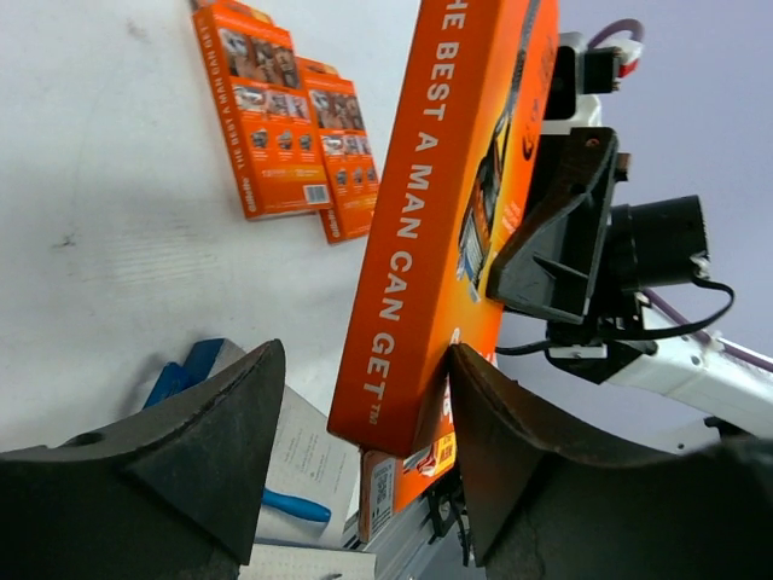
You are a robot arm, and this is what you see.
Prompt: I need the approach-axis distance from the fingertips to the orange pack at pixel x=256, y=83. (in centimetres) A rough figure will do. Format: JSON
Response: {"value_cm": 32}

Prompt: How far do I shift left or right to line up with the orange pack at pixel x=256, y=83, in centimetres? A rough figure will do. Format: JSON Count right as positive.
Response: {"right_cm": -11}

